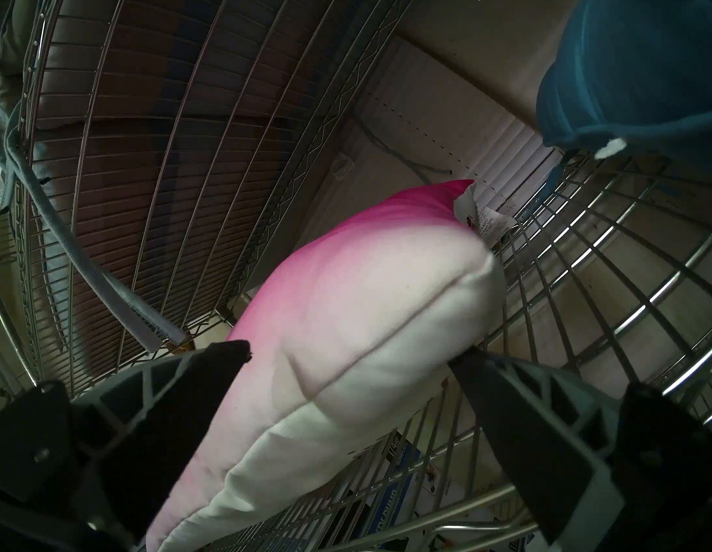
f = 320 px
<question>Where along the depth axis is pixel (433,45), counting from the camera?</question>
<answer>54.0 cm.</answer>
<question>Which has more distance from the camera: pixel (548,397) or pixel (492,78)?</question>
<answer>Pixel (492,78).</answer>
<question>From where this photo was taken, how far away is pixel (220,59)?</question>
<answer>29.3 cm.</answer>
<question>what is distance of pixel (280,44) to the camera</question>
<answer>34.2 cm.</answer>
